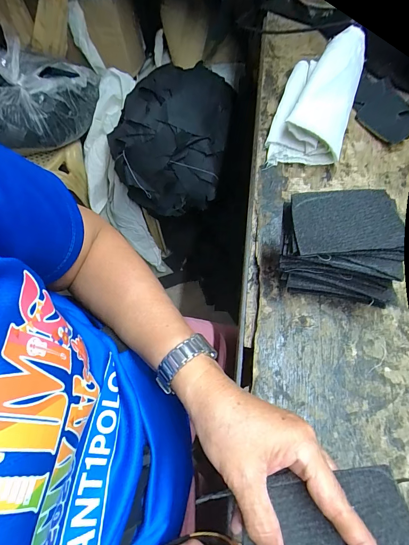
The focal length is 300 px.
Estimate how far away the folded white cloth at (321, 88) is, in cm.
43.0
